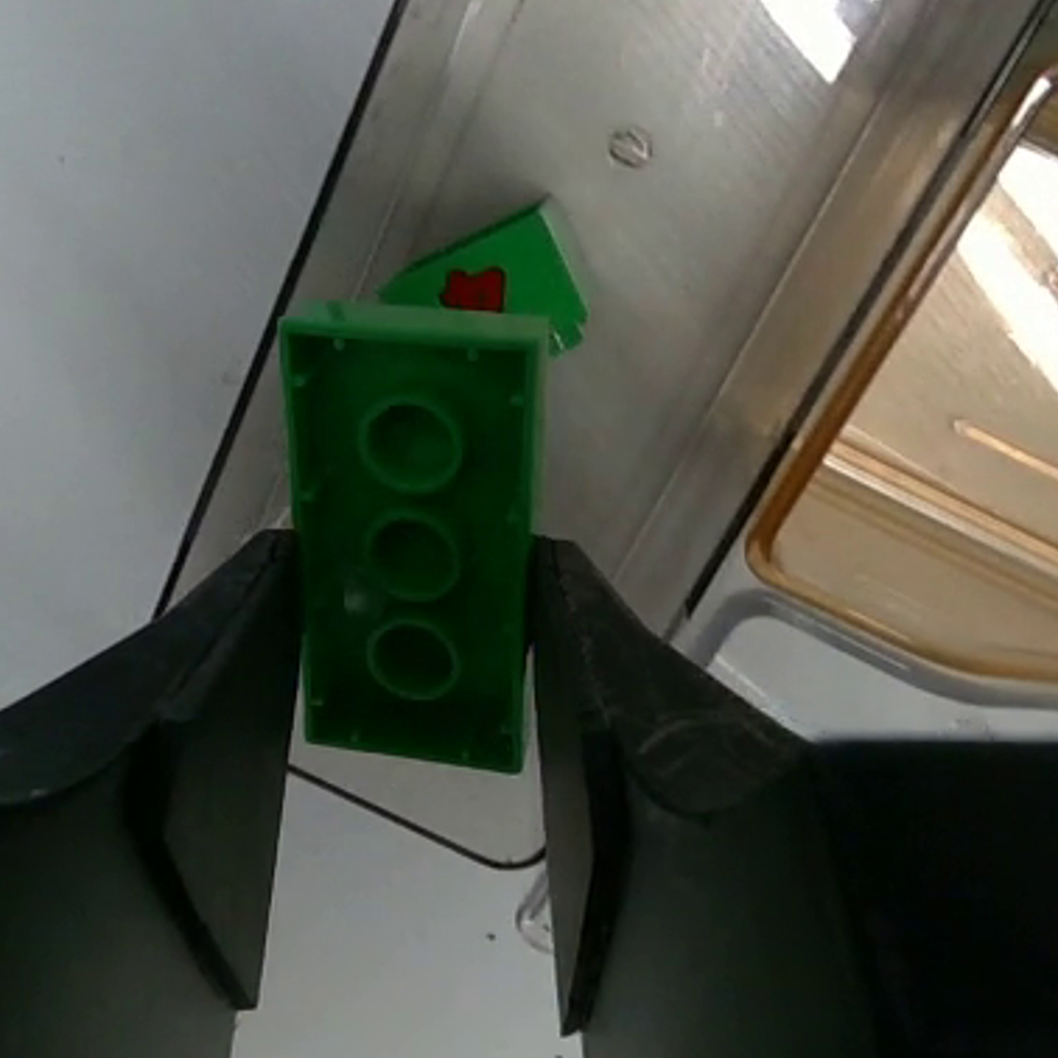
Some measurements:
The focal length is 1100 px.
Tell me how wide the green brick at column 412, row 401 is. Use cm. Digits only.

3.0

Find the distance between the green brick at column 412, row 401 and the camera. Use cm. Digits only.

13.1

